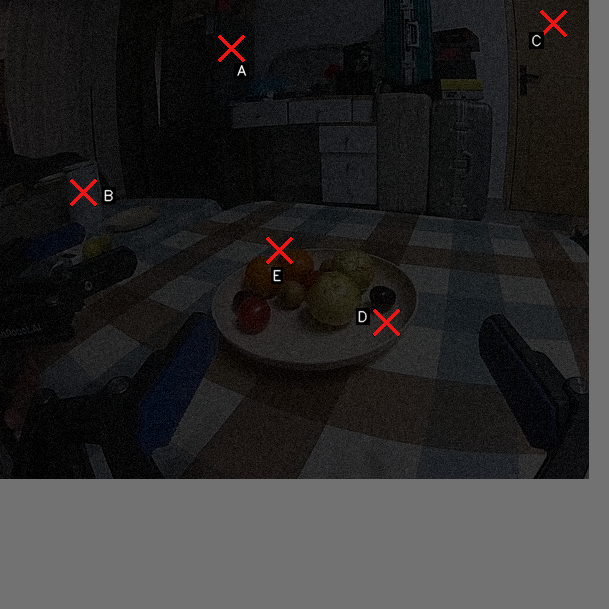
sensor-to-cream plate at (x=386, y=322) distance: 28.1 centimetres.
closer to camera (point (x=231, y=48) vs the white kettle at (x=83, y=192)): The white kettle at (x=83, y=192).
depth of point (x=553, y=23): 128.9 centimetres.
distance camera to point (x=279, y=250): 46.9 centimetres.
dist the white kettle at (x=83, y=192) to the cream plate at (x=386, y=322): 114.7 centimetres.
